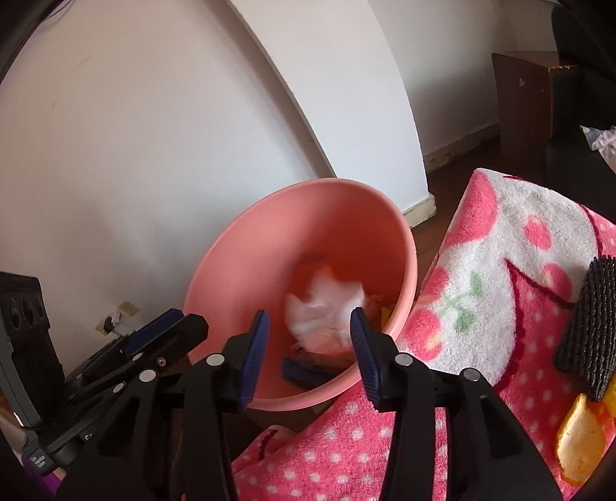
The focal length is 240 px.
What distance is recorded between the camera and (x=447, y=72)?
2.038 ft

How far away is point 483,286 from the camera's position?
13.6 centimetres

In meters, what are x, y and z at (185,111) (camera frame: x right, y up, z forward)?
(-0.325, 0.373, 0.477)

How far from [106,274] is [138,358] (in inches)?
39.45

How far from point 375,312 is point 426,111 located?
0.858 m

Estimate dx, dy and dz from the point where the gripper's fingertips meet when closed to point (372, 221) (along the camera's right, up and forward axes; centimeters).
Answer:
(5.8, 6.7, 8.7)

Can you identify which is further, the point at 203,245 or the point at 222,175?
the point at 203,245

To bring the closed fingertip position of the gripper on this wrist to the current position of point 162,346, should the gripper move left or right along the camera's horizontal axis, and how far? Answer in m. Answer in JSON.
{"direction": "left", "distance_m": 0.084}

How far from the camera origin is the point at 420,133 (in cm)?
81.1

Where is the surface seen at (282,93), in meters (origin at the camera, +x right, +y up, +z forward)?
(-0.070, 0.421, 0.516)

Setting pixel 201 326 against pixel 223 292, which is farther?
pixel 223 292

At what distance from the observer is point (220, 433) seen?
0.047m

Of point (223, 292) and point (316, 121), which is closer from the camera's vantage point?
point (223, 292)

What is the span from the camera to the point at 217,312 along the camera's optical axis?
0.252 m

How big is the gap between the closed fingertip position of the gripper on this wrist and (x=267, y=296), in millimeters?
212

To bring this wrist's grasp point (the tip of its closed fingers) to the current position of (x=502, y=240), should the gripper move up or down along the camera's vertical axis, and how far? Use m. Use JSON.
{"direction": "up", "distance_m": 0.047}

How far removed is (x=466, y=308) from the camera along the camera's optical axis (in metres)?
0.134

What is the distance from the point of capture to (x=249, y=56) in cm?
42.4

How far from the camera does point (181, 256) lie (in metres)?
0.784

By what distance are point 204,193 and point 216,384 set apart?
2.274 feet

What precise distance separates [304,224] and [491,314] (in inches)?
9.10

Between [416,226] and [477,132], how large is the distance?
2.135 ft

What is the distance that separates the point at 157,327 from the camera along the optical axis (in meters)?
0.155

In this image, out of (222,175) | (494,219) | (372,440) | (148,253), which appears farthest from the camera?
(148,253)

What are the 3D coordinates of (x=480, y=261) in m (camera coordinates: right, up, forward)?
(0.128, -0.006, 0.145)

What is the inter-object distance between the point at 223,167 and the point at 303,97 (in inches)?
12.08

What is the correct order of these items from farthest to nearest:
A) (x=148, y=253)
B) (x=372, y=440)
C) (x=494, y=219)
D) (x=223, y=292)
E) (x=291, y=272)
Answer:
(x=148, y=253) → (x=291, y=272) → (x=223, y=292) → (x=494, y=219) → (x=372, y=440)
